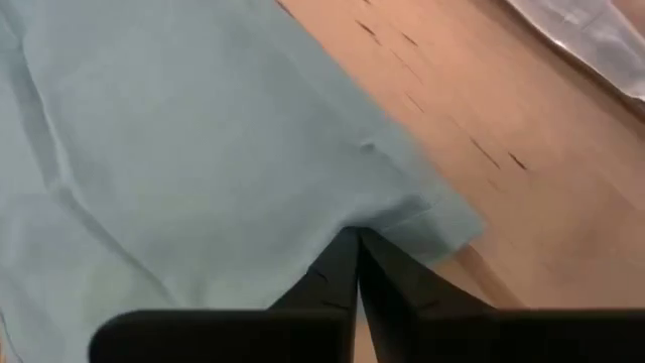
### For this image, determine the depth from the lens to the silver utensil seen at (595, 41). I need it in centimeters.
10.1cm

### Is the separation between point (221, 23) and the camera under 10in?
Yes

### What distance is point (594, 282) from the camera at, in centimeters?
10.0cm

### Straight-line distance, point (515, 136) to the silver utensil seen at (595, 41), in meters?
0.036m

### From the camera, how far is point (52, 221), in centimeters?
15.7cm

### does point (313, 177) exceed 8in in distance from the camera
No

